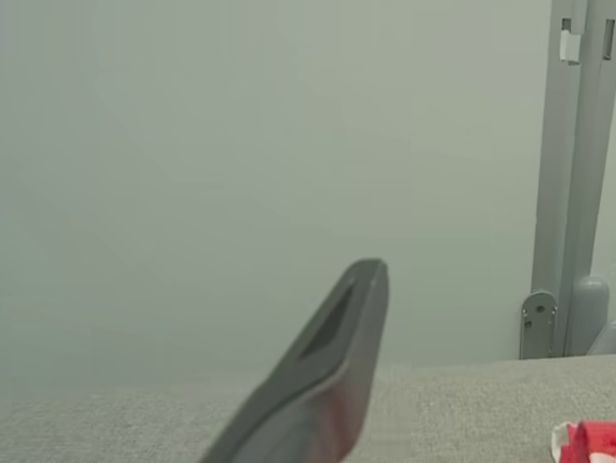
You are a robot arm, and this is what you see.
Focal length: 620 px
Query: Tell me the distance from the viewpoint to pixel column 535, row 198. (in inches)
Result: ~21.2 inches.
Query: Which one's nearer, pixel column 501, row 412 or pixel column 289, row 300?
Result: Pixel column 501, row 412.
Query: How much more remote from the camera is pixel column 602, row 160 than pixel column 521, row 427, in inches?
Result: ~11.0 inches.
